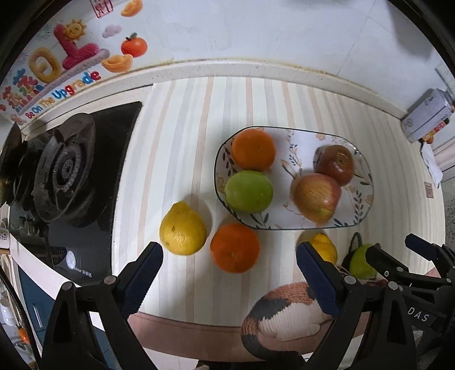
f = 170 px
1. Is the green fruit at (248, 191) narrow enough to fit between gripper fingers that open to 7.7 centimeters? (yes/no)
Yes.
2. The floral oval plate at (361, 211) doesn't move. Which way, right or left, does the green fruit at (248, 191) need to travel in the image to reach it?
right
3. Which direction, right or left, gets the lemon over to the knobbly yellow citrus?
right
